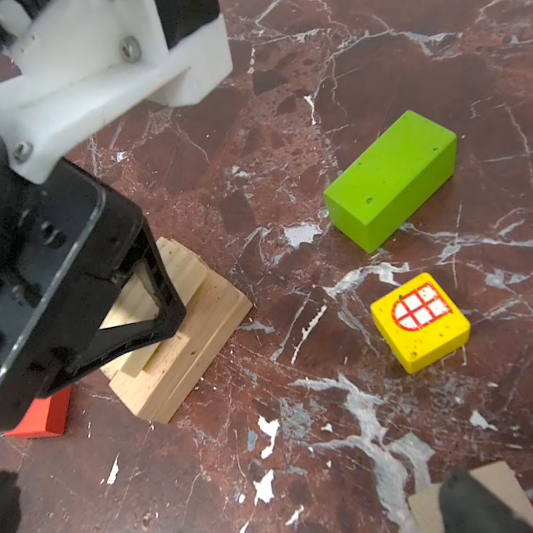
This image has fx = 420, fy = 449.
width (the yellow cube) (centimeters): 3.1
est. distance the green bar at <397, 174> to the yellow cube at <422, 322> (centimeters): 6.9
